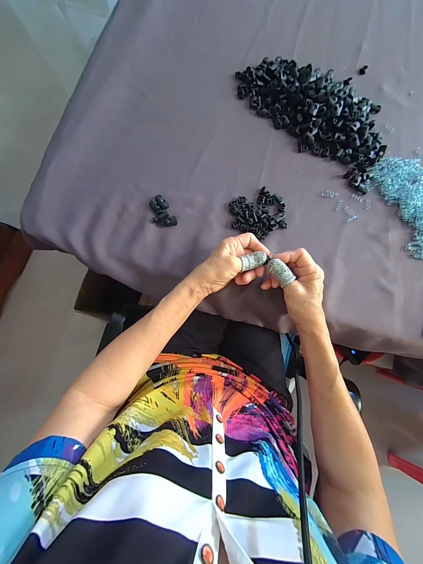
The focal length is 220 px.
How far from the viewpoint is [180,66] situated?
0.449m

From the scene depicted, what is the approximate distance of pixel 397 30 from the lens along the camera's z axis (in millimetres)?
454

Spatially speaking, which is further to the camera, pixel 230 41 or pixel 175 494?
pixel 230 41

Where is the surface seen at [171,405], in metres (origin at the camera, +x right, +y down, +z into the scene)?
(-0.056, 0.171, 0.301)

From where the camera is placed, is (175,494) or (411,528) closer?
(175,494)

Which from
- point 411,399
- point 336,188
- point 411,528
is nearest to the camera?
point 336,188

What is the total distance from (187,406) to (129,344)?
0.385 ft

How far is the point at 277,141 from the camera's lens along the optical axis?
41.3 centimetres

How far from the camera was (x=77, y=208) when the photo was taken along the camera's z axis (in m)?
0.386

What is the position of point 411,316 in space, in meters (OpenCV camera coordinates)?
(0.329, 0.056, 0.359)

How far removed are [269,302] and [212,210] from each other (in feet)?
0.625

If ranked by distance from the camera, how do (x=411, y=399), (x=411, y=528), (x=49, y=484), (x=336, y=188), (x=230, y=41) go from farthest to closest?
(x=411, y=528) > (x=411, y=399) > (x=230, y=41) > (x=336, y=188) > (x=49, y=484)

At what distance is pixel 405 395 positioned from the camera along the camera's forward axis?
1013 millimetres

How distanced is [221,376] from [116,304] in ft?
1.990

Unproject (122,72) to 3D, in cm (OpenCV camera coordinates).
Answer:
(-17.8, -41.6, 43.2)

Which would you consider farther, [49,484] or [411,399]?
[411,399]

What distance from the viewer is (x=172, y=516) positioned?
0.164 m

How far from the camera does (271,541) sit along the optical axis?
0.176 metres

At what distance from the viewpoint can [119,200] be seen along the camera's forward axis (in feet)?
1.282

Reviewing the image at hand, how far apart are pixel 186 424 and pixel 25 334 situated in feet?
3.611

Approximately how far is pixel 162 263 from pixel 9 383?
1.129 meters

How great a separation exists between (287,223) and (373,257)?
0.158 m

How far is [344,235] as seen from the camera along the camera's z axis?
38.1 centimetres
